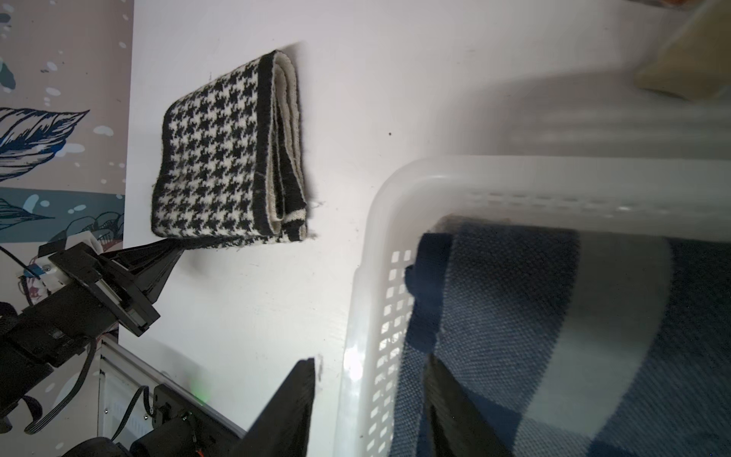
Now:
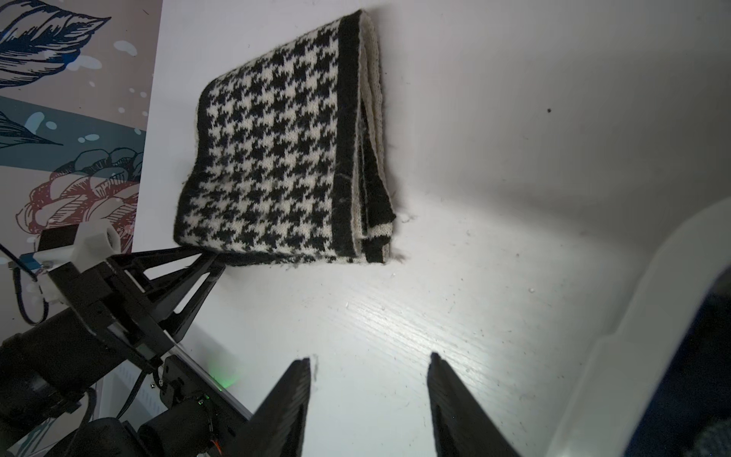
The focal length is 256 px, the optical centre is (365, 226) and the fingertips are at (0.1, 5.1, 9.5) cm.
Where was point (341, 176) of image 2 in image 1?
[257, 174]
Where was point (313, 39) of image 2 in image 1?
[242, 72]
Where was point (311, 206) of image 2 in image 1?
[240, 197]
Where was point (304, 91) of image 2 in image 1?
[236, 110]
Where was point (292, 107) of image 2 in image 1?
[228, 123]
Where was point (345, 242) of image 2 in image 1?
[262, 222]
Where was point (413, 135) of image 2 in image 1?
[318, 140]
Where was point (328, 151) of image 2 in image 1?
[251, 155]
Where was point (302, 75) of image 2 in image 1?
[235, 98]
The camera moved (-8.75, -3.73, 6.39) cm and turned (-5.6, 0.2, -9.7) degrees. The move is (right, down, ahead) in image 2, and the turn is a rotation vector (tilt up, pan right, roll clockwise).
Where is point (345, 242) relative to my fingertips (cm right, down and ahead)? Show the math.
In image 1: (262, 222)
Lens distortion: small
Corrected for the turn = (262, 222) rotated by (5.6, -0.2, 9.7) degrees = (264, 179)
Disparity in x = 264 - 345 = -81 px
Pixels from centre = 264 - 365 = -101 px
Depth = (focal length × move right - pixels from centre × move ahead) / disparity = (256 × (-8.75) - (-101) × 6.39) / (-81) = (-2240 - (-645.39)) / (-81) = -1594.61 / (-81) = 19.7 cm
Right of the camera = (x - centre x) × depth / focal length = (345 - 365) × 19.7 / 256 = -1.5 cm
Down from the camera = (y - centre y) × depth / focal length = (242 - 226) × 19.7 / 256 = 1.2 cm
Offset = (right, down, depth) - fingertips = (-1.5, 1.2, 19.7) - (0.1, 5.1, 9.5) = (-1.6, -3.9, 10.2) cm
Between the fingers? no
